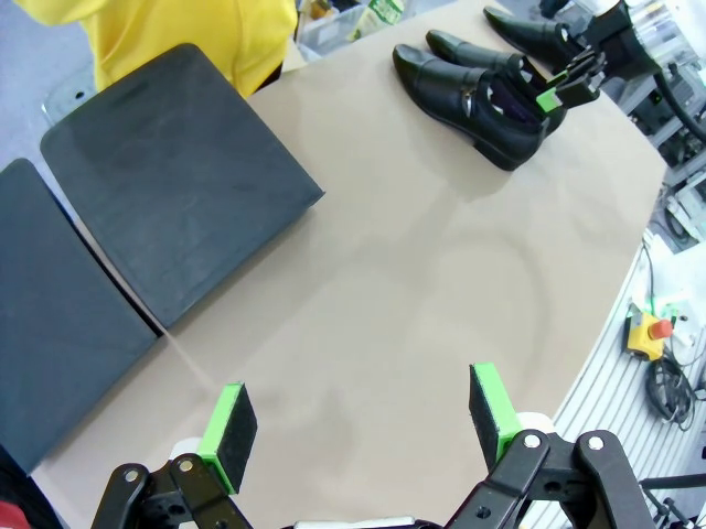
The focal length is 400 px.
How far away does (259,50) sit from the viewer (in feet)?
1.826

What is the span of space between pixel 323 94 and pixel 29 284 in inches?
17.99

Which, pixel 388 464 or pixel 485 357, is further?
pixel 485 357

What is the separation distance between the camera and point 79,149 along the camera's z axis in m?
0.327

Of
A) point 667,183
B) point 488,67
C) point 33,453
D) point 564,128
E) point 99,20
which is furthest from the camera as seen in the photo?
point 667,183

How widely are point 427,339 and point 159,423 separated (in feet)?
1.026

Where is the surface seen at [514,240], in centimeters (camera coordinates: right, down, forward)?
(22.2, -4.1, 52.9)

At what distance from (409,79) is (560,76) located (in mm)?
233

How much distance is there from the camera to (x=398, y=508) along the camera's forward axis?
38.3 cm

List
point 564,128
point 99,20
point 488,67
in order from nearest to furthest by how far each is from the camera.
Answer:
point 99,20
point 488,67
point 564,128

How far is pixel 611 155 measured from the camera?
0.654 meters

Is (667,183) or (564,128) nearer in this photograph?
(564,128)

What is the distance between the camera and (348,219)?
1.591ft

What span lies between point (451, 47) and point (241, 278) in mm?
506

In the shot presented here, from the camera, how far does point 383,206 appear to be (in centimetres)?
50.2

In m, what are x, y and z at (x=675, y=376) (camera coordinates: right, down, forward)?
(0.703, 0.233, 0.655)

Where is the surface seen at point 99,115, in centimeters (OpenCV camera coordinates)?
(-26.9, -16.3, 34.0)

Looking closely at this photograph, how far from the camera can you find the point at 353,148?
52.3 centimetres

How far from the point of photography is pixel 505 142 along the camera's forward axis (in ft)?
1.697

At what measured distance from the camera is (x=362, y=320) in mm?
447

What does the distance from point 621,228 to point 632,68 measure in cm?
34.6

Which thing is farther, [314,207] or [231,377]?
[314,207]

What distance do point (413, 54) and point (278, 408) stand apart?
545mm
